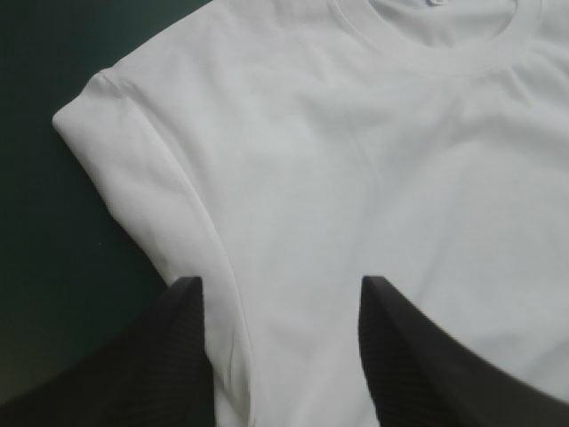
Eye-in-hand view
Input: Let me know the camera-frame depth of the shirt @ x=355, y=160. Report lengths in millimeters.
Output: about 282 mm
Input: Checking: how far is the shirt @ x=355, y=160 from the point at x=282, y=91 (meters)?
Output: about 0.065 m
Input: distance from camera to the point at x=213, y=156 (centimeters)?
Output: about 25.7 cm
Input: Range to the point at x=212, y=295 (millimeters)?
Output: about 228 mm
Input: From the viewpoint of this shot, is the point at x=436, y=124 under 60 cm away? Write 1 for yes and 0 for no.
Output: 1
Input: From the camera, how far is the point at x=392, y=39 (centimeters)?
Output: about 30.9 cm
